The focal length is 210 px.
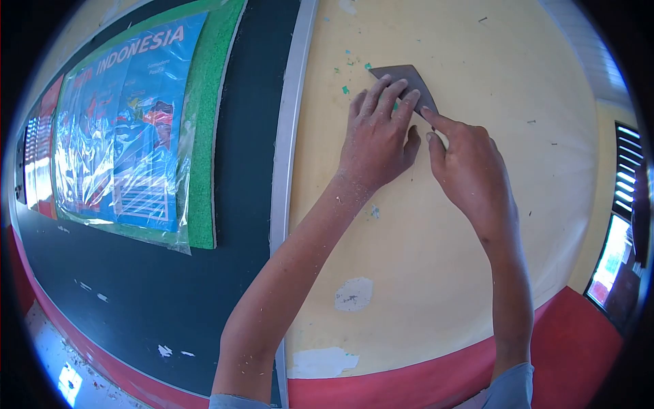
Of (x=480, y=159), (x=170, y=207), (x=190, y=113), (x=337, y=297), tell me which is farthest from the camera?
(x=337, y=297)

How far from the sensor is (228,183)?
0.844 feet

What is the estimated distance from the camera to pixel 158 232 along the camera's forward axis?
23.3 centimetres

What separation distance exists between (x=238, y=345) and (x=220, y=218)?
0.566ft

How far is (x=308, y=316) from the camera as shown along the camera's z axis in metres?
0.356

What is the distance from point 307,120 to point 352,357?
1.664 ft

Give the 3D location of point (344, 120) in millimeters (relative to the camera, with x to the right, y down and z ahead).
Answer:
(22, -122, 255)

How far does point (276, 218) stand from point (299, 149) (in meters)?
0.097

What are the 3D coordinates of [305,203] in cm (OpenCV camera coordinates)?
(-3.0, -1.4, 28.9)

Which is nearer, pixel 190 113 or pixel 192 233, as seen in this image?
pixel 190 113

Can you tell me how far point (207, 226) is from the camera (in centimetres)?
25.5

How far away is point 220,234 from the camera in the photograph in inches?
10.81

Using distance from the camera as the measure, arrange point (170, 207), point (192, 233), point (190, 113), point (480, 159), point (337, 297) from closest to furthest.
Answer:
point (480, 159), point (190, 113), point (170, 207), point (192, 233), point (337, 297)

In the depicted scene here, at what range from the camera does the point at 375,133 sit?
0.215 m

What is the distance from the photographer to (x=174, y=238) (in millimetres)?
240

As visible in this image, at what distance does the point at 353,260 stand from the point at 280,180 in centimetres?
16.7

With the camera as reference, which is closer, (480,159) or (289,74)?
(480,159)

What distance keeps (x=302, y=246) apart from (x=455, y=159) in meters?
0.172

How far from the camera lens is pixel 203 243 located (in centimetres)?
26.1

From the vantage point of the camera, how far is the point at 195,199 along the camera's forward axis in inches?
9.50

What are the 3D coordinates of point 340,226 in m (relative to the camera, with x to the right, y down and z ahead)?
(0.015, 0.014, 0.236)

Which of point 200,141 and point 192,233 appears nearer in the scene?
point 200,141

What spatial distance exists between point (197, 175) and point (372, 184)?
0.726 feet
